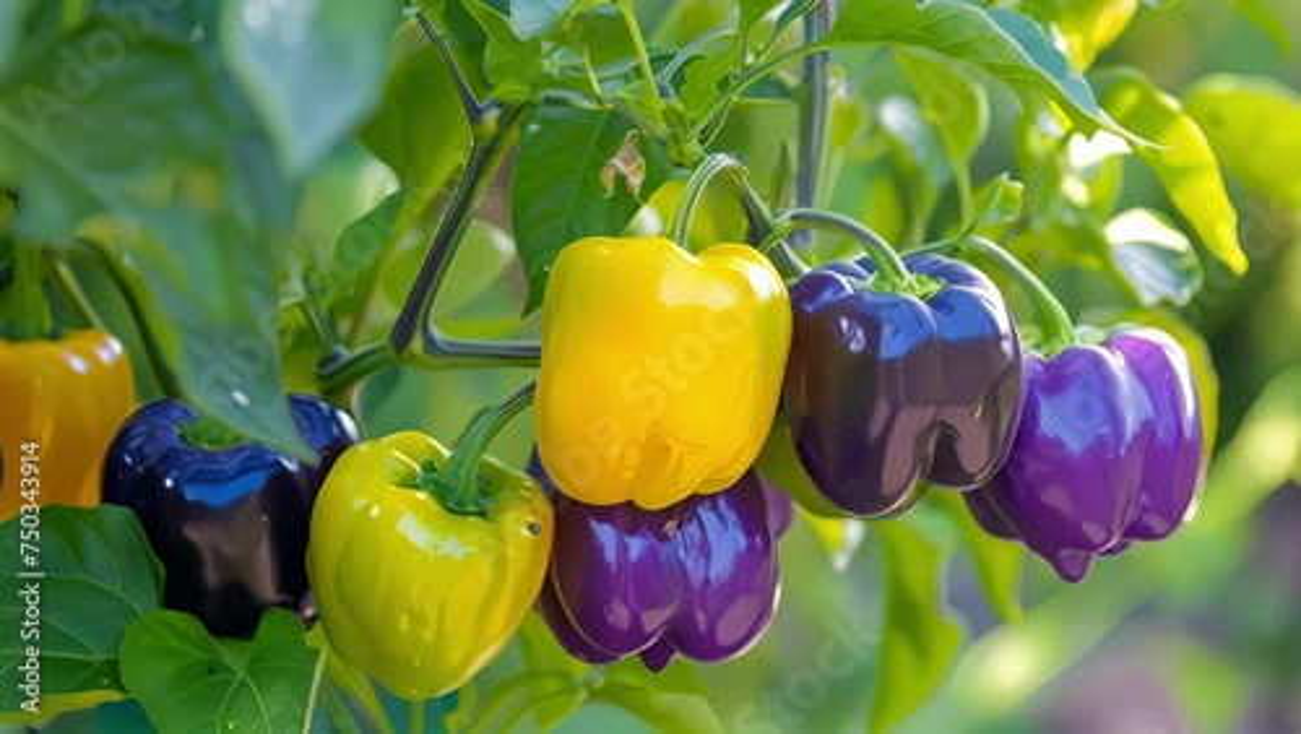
- distance from camera to the green leaf at (212, 316) (mm): 732
- the bell pepper at (657, 368) span across (mm): 82
- width of the dark purple bell pepper at (901, 383) in scene (mm): 81
